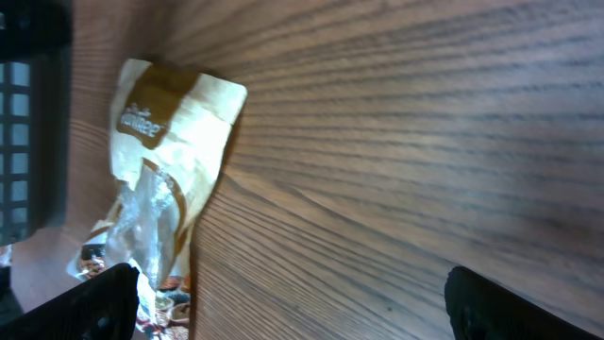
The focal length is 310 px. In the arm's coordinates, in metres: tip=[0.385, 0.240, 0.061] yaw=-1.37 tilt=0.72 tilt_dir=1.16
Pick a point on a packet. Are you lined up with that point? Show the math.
Packet: pixel (175, 108)
Where the gripper would land if it went straight down: (381, 234)
Error right in the picture ≈ -0.144 m
Error up in the picture ≈ 0.072 m
Picture right, in the arm's axes = (cos(yaw), sin(yaw)) = (cos(-1.37), sin(-1.37)) = (0.199, -0.980)
Picture up, in the arm's axes = (-sin(yaw), cos(yaw)) = (0.980, 0.199)
Move = error right × picture right + error up × picture up = -0.144 × (0.199, -0.980) + 0.072 × (0.980, 0.199) = (0.042, 0.155) m
Goal = tip + move = (0.385, 0.240) + (0.042, 0.155) = (0.427, 0.395) m
Length of the move = √(0.042² + 0.155²) = 0.161 m
Lined up (within 0.02 m)? 0.161 ≥ 0.02, so no
